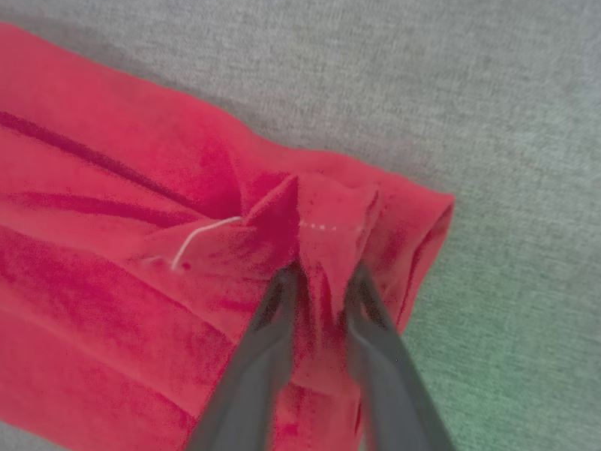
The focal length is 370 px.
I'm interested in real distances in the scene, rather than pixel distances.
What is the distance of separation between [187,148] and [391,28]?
7.2 centimetres

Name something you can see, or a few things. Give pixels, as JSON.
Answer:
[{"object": "loose white thread", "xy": [194, 232]}]

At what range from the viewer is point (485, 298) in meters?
0.106

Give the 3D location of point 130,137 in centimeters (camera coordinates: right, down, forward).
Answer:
(-5.2, -2.7, 11.4)

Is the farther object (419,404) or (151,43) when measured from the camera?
(151,43)

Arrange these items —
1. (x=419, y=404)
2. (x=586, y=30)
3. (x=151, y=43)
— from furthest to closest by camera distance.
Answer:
(x=151, y=43) > (x=586, y=30) > (x=419, y=404)

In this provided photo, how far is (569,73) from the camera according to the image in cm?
9.9

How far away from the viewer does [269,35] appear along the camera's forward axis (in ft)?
0.382

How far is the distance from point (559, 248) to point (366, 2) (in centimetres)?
9.2

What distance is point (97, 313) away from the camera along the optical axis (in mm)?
125

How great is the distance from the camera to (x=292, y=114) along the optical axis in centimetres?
11.6

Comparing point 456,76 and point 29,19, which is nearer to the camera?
point 456,76

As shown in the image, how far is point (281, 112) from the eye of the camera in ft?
0.382

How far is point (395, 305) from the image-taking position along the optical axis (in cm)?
10.1

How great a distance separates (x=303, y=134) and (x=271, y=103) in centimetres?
1.5

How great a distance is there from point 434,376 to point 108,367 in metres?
0.107

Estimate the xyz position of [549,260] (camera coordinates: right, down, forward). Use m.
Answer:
(0.070, 0.010, 0.102)

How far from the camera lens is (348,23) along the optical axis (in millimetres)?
112
